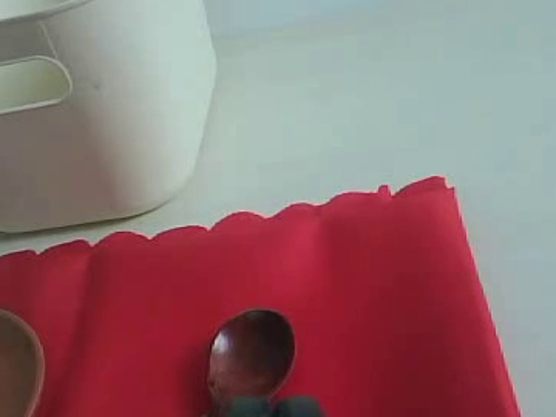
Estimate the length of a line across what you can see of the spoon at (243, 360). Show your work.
Real span ≈ 4.0 cm
Opposite edges: (209, 360), (294, 360)
Span in pixels = 294 - 209 = 85 px
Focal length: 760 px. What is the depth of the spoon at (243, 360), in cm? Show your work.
Depth = focal length · real span / span in pixels = 760 · 4.0 / 85 = 35.8 cm
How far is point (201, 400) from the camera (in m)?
0.347
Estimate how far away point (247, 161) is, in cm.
50.7
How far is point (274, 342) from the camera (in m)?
0.355
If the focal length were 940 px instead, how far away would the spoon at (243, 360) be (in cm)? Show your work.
Depth = focal length · real span / span in pixels = 940 · 4.0 / 85 = 44.2 cm
